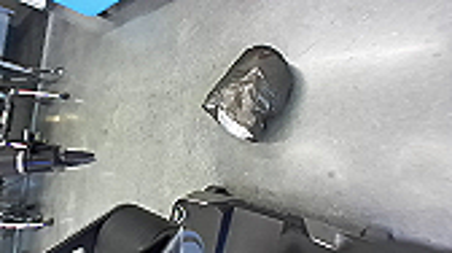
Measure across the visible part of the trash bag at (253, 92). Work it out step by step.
Real size ≈ 22.8 cm
Opposite edges: (228, 73), (277, 110)
Size in the image = √((277 - 228)² + (110 - 73)²) = 61 px
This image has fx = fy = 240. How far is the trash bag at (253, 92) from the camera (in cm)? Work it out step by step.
Distance from the camera = focal length · real size / size in the image = 240 · 22.8 / 61 = 89.7 cm
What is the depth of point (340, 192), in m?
0.802
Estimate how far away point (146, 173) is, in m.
1.424
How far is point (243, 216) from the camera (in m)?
0.754
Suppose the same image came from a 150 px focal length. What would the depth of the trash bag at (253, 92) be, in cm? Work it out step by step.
Distance from the camera = focal length · real size / size in the image = 150 · 22.8 / 61 = 56.1 cm
